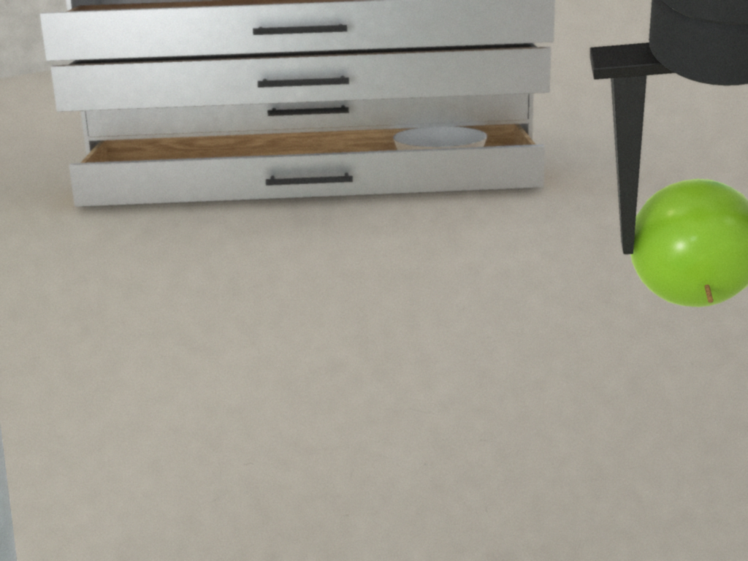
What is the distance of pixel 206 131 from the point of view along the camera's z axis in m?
1.930

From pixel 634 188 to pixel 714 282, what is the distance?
2.54 inches

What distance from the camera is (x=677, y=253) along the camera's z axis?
0.509 metres

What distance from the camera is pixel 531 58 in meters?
1.714

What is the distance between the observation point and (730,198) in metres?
0.513

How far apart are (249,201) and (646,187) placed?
0.703 meters

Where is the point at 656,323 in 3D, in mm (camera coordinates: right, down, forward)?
(345, 53, 1266)

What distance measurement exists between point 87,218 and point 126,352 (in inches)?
23.33

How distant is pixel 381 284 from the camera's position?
1.423 m

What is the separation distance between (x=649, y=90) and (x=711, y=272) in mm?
2314

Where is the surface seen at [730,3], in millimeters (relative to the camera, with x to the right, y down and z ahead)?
(136, -106, 396)

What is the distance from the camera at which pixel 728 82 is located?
0.422m

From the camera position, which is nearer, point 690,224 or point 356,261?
point 690,224

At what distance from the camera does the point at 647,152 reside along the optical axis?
2077 millimetres

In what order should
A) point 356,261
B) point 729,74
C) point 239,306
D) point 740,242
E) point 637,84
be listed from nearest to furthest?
point 729,74
point 637,84
point 740,242
point 239,306
point 356,261

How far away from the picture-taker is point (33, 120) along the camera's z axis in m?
2.582

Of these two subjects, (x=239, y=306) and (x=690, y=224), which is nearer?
(x=690, y=224)

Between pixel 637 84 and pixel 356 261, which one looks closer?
pixel 637 84

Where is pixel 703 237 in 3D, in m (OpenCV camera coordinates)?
(0.160, -0.021, 0.504)

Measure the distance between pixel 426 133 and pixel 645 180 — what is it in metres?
0.427

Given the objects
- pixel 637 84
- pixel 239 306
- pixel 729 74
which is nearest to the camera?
pixel 729 74

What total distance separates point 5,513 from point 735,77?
325mm

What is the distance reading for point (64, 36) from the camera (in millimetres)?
1652
